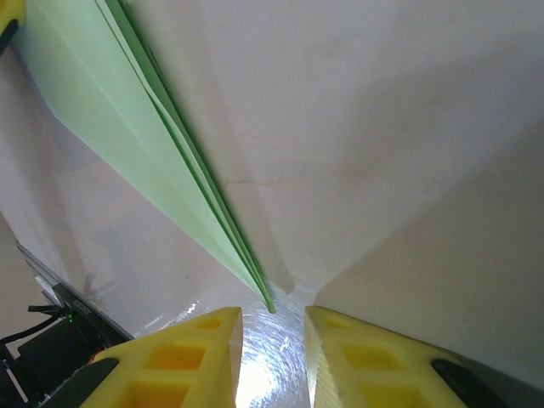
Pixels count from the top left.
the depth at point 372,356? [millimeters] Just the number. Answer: 72
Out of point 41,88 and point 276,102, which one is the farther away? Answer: point 41,88
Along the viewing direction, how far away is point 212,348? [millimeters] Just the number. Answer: 68
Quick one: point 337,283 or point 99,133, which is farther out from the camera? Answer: point 99,133
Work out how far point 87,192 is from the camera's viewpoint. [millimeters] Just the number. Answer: 177
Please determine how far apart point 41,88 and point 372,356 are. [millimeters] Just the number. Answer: 175
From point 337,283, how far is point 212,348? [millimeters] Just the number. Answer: 31
